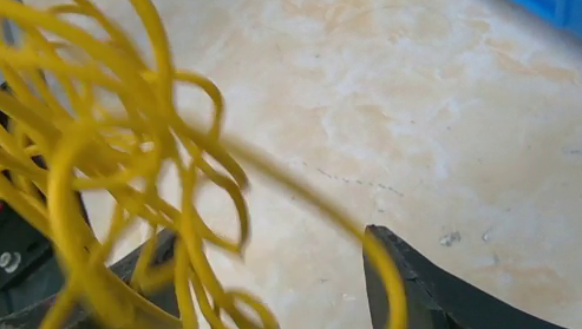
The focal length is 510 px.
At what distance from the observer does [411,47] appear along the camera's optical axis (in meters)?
0.28

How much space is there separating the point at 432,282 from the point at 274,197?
0.18 meters

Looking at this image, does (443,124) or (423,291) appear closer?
(423,291)

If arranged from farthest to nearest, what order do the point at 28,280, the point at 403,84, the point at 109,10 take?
the point at 109,10 > the point at 28,280 > the point at 403,84

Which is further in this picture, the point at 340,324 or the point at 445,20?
the point at 445,20

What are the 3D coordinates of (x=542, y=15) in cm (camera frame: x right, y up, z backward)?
(11.0, 6.5, -22.2)

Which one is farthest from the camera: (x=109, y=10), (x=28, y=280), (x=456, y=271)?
(x=109, y=10)

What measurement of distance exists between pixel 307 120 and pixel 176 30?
153mm

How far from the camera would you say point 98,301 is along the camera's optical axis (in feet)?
0.28

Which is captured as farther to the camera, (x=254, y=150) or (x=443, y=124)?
(x=254, y=150)

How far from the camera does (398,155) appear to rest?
0.823ft

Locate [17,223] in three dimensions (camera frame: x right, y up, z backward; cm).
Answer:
(-18.5, -4.0, -34.3)

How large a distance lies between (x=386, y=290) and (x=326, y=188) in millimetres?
146

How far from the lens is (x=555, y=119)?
0.22 meters

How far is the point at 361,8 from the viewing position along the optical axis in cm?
30.6

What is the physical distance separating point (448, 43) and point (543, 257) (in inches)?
4.79

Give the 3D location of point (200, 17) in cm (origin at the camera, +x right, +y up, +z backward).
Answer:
(-6.7, 10.8, -37.5)

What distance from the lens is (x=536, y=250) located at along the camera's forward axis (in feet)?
0.67

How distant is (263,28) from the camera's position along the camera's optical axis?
0.34m

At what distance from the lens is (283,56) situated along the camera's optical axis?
1.042 ft

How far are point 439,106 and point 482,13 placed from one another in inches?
2.30

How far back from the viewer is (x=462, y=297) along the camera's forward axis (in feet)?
0.30

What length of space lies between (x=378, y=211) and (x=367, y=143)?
39 millimetres
